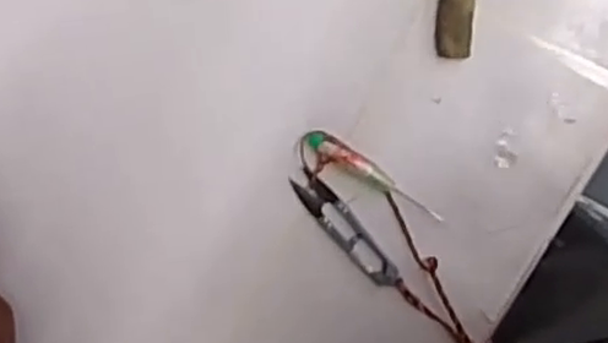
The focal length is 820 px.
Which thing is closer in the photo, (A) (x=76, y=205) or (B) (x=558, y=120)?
(B) (x=558, y=120)

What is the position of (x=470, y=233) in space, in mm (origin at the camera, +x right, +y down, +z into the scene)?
(119, 44, 594)

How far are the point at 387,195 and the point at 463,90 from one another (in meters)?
0.092

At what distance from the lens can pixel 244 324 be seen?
0.620 metres

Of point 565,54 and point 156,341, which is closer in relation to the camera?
point 565,54

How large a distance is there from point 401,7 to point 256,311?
0.808 feet

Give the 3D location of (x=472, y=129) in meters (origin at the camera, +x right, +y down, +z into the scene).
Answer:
(0.119, -0.030, 0.585)

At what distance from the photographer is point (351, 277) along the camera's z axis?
23.73 inches

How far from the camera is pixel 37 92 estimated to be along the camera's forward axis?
62.4 cm

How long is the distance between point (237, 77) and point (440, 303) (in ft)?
0.725

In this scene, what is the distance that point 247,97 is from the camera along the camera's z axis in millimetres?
602

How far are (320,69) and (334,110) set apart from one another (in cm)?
3.1

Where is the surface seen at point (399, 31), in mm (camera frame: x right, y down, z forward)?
(66, -97, 575)

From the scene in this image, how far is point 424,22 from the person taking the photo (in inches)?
22.63

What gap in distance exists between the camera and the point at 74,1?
0.608 metres

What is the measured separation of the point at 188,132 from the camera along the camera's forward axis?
2.026 feet

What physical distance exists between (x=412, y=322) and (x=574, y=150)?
0.167m

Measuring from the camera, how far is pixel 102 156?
0.631m

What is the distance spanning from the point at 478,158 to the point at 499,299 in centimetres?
10.3

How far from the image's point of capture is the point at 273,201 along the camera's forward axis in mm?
608

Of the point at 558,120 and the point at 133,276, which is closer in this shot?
the point at 558,120
